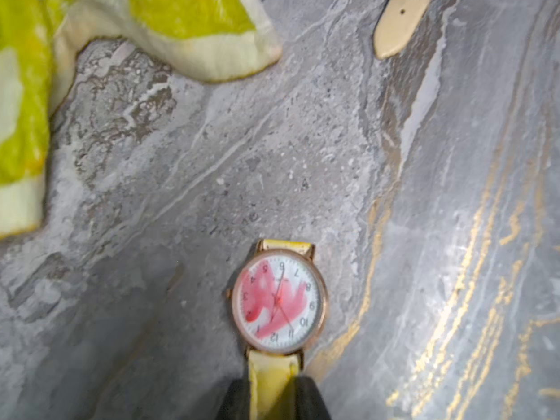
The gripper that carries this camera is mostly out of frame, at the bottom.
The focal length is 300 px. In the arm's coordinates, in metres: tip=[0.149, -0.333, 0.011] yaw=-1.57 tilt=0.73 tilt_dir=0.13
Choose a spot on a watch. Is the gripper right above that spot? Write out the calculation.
Watch: pixel (278, 298)
Going straight down, the gripper lands at: (277, 397)
Offset right in the picture ~ 0.001 m
Offset up in the picture ~ 0.028 m
Picture right, in the arm's axes = (cos(yaw), sin(yaw)) = (cos(-1.57), sin(-1.57)) = (0.001, -1.000)
Picture up, in the arm's axes = (-sin(yaw), cos(yaw)) = (1.000, 0.001)
Move = offset right * picture right + offset up * picture up = 0.001 * (0.001, -1.000) + 0.028 * (1.000, 0.001) = (0.028, -0.001) m
New position = tip + move = (0.149, -0.333) + (0.028, -0.001) = (0.177, -0.334) m
Length of the move = sqrt(0.028**2 + (-0.001)**2) = 0.028 m
Lined up (within 0.02 m)? 0.028 >= 0.02, so no
